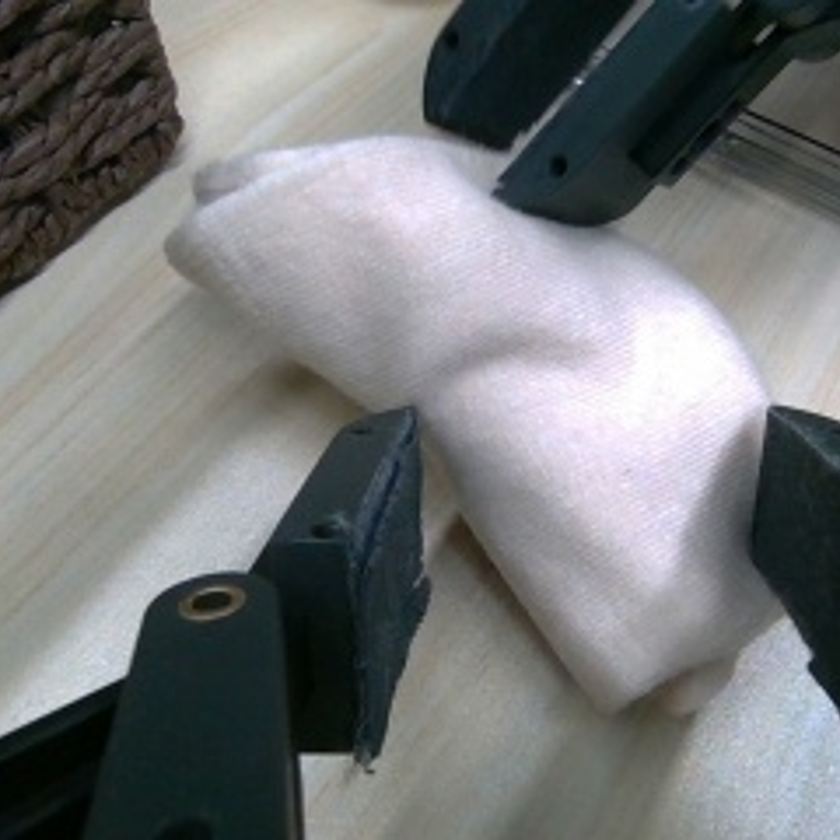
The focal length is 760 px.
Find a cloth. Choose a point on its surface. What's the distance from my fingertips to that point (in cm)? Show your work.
Where the fingertips would meet: pixel (590, 471), depth ~ 11.4 cm
Cloth: pixel (537, 383), depth ~ 9.1 cm
Forward = object depth - fingertip depth = 9.1 - 11.4 = -2.3 cm
Right of the fingertips ~ -0.8 cm
Down from the fingertips ~ -1.2 cm
Distance = sqrt(forward**2 + right**2 + down**2) = sqrt((-2.3)**2 + (-0.8)**2 + (-1.2)**2) = 2.7 cm
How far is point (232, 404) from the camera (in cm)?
12.7
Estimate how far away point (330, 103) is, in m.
0.16
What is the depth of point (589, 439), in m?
0.09
